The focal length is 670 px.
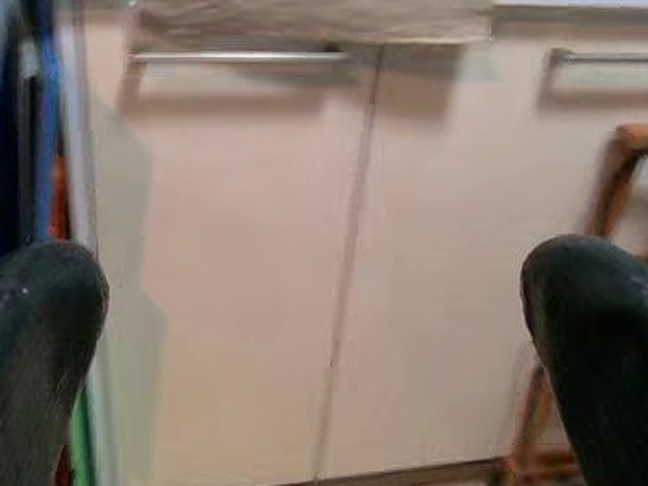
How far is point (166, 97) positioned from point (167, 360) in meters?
0.313

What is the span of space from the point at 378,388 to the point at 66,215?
0.461 m

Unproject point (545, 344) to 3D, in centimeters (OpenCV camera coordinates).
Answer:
(3.1, 1.4, 9.8)

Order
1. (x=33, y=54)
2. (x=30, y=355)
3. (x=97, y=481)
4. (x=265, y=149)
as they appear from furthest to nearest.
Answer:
(x=97, y=481), (x=265, y=149), (x=33, y=54), (x=30, y=355)

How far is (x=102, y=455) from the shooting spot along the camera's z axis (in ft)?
2.592

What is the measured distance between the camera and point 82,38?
53.0 cm

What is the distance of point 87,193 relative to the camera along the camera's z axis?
1.981 feet

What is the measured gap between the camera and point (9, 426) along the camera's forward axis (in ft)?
0.228

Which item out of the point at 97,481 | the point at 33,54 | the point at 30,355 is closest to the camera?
the point at 30,355

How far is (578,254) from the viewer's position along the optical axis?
0.094 meters

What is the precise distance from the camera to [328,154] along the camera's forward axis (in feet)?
2.193

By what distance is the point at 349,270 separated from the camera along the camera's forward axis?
29.84 inches

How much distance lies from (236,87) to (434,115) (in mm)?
209

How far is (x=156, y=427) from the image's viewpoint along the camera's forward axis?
0.794 m

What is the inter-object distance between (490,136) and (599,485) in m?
0.662

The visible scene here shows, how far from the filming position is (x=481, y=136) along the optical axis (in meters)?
0.713

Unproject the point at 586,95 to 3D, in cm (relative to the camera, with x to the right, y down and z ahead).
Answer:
(27.5, -15.6, 72.6)

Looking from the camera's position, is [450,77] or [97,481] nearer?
[450,77]

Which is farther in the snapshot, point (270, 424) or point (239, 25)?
point (270, 424)

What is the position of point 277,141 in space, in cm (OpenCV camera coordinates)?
(-4.6, -9.7, 64.2)

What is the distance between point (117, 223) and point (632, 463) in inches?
23.70

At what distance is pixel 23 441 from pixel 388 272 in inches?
28.00
